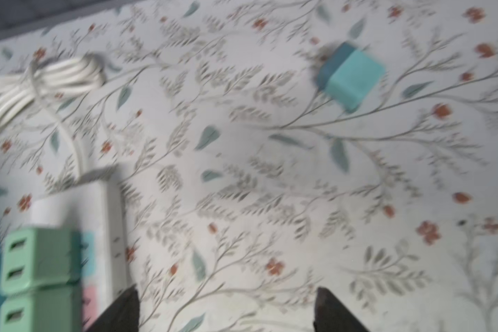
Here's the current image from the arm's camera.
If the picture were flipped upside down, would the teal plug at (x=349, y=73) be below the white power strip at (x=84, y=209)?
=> Yes.
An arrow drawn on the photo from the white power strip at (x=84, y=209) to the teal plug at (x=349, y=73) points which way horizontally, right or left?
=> Right.
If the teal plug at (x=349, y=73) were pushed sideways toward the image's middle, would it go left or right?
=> Left.
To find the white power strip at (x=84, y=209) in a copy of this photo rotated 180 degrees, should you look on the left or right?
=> Right.
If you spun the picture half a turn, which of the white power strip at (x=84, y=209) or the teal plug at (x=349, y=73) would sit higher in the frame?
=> The white power strip.
